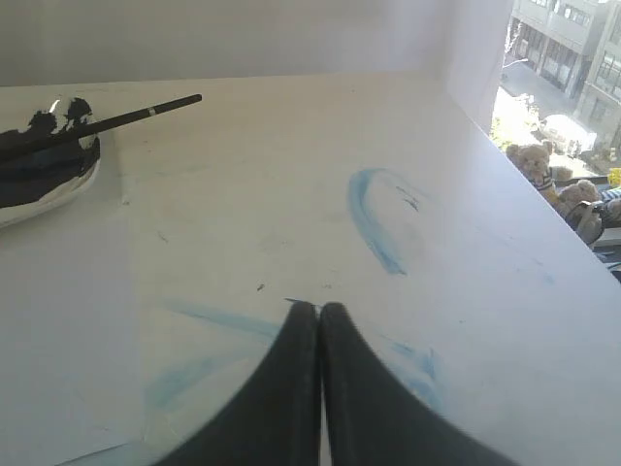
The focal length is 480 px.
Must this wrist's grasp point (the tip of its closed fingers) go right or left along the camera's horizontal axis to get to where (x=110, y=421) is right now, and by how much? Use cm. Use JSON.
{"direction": "left", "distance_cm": 11.1}

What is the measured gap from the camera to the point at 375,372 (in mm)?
84

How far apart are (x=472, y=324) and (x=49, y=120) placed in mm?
495

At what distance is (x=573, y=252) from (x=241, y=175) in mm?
304

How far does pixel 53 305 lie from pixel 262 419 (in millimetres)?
315

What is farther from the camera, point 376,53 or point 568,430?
point 376,53

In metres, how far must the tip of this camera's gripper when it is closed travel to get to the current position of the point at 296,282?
0.237

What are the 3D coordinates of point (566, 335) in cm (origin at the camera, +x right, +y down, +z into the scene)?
(16.9, 8.2, 31.9)

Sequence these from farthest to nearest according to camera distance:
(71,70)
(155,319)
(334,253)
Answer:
(71,70) > (334,253) > (155,319)

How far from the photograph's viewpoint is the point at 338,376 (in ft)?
0.275

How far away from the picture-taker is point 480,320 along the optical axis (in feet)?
1.076

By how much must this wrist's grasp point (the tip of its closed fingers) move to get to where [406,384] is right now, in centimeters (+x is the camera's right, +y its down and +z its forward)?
(5.6, 6.9, 16.6)

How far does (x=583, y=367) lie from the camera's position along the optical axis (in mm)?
298

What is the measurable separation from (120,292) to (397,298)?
7.81 inches

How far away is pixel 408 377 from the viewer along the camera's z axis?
0.954ft

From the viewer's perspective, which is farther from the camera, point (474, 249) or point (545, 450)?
point (474, 249)

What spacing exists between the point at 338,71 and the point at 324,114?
208 mm

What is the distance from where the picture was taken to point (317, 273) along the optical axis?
1.192 ft

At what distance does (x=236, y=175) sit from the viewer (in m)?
0.480

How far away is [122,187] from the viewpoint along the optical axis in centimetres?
45.7

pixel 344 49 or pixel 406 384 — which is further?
pixel 344 49

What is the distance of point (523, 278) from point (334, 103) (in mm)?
358

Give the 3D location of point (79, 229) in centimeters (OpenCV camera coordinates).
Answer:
(-19.3, 1.5, 40.3)

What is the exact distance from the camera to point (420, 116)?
1.971 ft

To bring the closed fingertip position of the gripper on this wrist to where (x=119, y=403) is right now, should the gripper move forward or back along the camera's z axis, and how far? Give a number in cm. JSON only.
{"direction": "forward", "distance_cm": 15.4}

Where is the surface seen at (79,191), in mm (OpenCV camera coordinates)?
(-207, -18, 433)

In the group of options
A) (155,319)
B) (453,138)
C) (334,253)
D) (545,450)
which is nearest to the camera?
(545,450)
